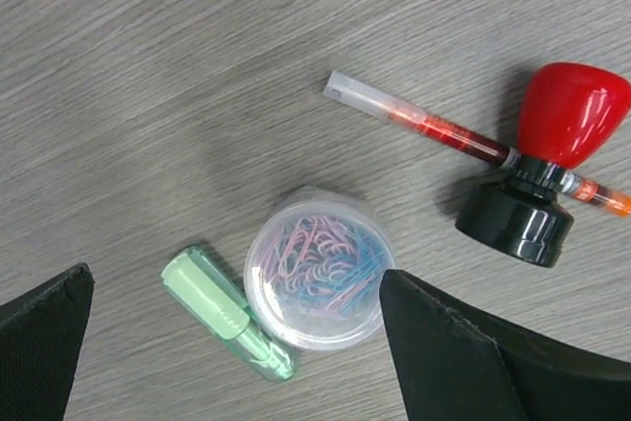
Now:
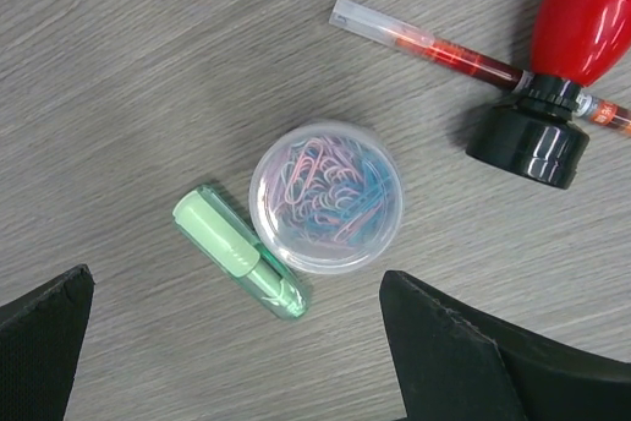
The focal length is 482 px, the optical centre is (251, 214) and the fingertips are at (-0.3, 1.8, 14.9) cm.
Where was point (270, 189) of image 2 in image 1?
[264, 261]
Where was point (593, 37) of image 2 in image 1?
[578, 126]
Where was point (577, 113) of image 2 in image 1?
[561, 192]
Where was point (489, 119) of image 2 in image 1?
[478, 197]
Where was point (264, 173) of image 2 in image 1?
[259, 246]
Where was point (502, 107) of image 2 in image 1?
[490, 185]
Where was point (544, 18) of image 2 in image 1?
[531, 104]
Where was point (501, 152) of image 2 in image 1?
[491, 231]
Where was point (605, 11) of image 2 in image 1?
[589, 104]
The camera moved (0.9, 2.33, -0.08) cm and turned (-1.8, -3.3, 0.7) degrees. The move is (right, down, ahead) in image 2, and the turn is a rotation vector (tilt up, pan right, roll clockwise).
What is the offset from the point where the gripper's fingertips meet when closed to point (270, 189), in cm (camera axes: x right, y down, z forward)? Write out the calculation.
Same point in image 1: (264, 261)
Lens distortion: small
Without the rotation = (264, 261) rotated by (1.8, 3.3, -0.7) degrees = (292, 246)
Shift in y = 246 - 189 = 57 px
Pixels from centre = 246 - 214 = 32 px
Depth = (focal length * move down - pixels from centre * move ahead) / shift = (482 * 2.33 - 32 * (-0.08)) / 57 = (1123.06 - (-2.56)) / 57 = 1125.62 / 57 = 19.7 cm
Right of the camera = (x - centre x) * depth / focal length = (270 - 251) * 19.7 / 482 = 0.8 cm
Down from the camera = (y - centre y) * depth / focal length = (189 - 214) * 19.7 / 482 = -1.0 cm
From the fingertips = (right, down, depth) - fingertips = (0.8, -1.0, 19.7) - (-0.3, 1.8, 14.9) = (1.1, -2.8, 4.8) cm
Is that point where the fingertips would close? no
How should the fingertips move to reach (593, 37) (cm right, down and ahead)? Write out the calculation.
Same point in image 1: (578, 126)
Lens distortion: small
Without the rotation = (578, 126) rotated by (1.8, 3.3, -0.7) degrees = (621, 102)
Shift in y = 102 - 37 = 65 px
Pixels from centre = 102 - 214 = -112 px
Depth = (focal length * move down - pixels from centre * move ahead) / shift = (482 * 2.33 - (-112) * (-0.08)) / 65 = (1123.06 - 8.96) / 65 = 1114.1 / 65 = 17.1 cm
Right of the camera: about 12.3 cm
Down from the camera: about -6.4 cm
From the fingertips = (right, down, depth) - fingertips = (12.3, -6.4, 17.1) - (-0.3, 1.8, 14.9) = (12.6, -8.2, 2.2) cm
Is that point where the fingertips would close? no
